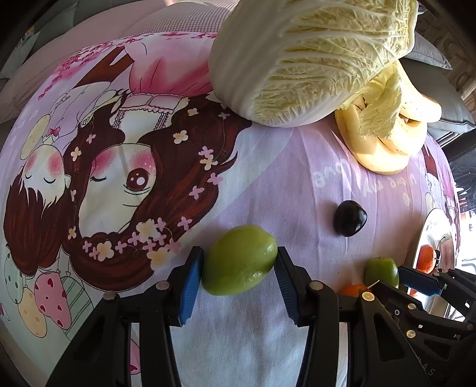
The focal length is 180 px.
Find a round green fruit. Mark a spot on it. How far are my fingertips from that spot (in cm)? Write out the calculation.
Where the fingertips would meet: at (236, 252), depth: about 13.1 cm
Round green fruit: at (239, 259), depth: about 10.3 cm
Forward = object depth - fingertip depth = 10.3 - 13.1 = -2.8 cm
Right of the fingertips: about 0.2 cm
Down from the fingertips: about -0.3 cm
Straight-line distance = sqrt(forward^2 + right^2 + down^2) = sqrt((-2.8)^2 + 0.2^2 + (-0.3)^2) = 2.8 cm
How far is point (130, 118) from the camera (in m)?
0.134
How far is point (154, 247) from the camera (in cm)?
11.9
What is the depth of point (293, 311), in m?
0.071
